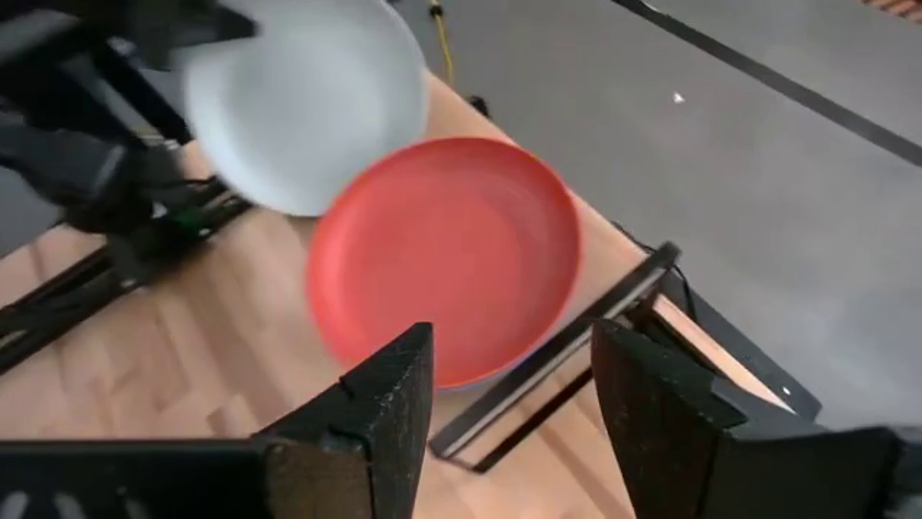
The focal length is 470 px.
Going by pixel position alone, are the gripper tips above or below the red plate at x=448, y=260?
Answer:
below
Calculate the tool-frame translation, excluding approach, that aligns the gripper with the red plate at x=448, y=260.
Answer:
left 27 millimetres / down 64 millimetres
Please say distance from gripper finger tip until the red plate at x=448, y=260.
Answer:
235 millimetres
